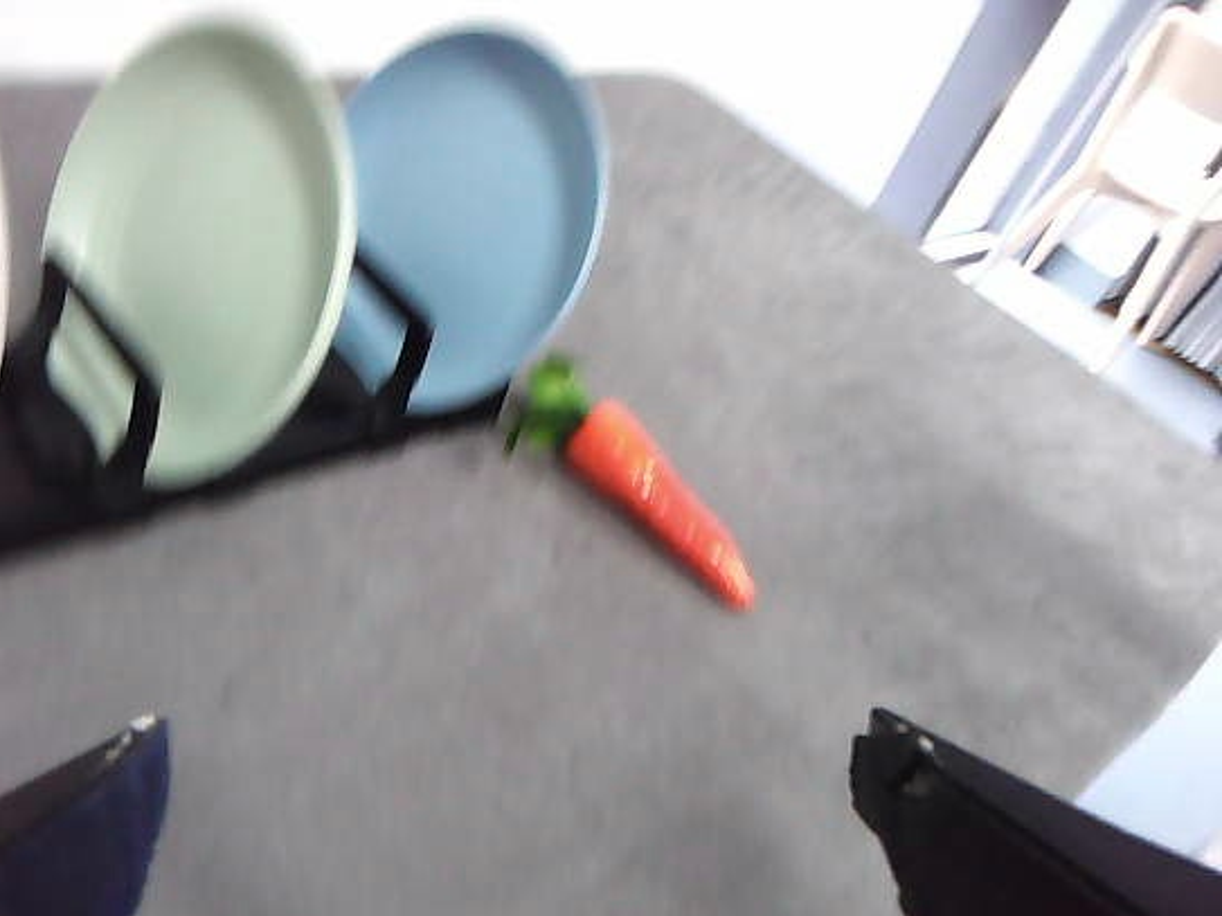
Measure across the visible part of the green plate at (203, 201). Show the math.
Actual size ≈ 17.7 cm
Opposite edges: (139, 56), (291, 407)
Size in the image = √((291 - 139)² + (407 - 56)²) = 382 px
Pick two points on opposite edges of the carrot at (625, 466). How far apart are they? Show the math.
Actual size ≈ 14.8 cm
Opposite edges: (529, 397), (738, 547)
Size in the image = √((738 - 529)² + (547 - 397)²) = 257 px
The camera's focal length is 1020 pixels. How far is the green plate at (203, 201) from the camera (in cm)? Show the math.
Depth = focal length × actual size / size in the image = 1020 × 17.7 / 382 = 47.3 cm
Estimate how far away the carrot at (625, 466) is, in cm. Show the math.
Depth = focal length × actual size / size in the image = 1020 × 14.8 / 257 = 58.7 cm
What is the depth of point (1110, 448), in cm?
81.4
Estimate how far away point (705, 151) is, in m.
1.00
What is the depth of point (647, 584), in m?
0.55
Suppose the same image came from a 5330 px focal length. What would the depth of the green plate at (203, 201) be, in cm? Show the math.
Depth = focal length × actual size / size in the image = 5330 × 17.7 / 382 = 247.0 cm
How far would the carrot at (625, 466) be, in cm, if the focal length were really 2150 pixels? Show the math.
Depth = focal length × actual size / size in the image = 2150 × 14.8 / 257 = 123.8 cm
